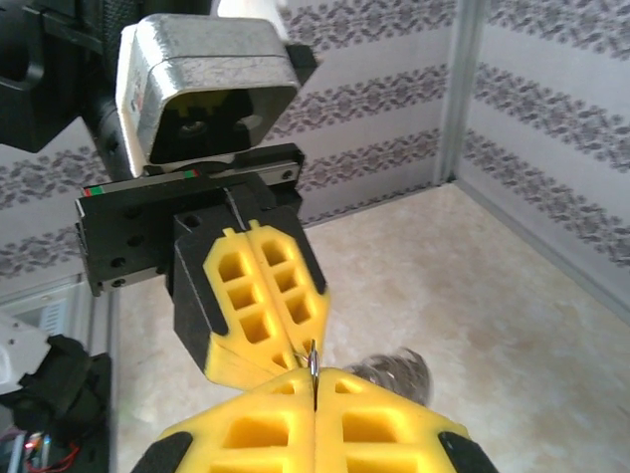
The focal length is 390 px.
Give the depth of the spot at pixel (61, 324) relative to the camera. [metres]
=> 0.649 m
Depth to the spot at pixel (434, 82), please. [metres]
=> 0.776 m
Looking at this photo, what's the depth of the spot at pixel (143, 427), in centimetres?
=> 50.2 cm
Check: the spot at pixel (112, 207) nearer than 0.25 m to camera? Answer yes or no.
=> yes
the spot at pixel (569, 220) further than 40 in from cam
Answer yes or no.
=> no
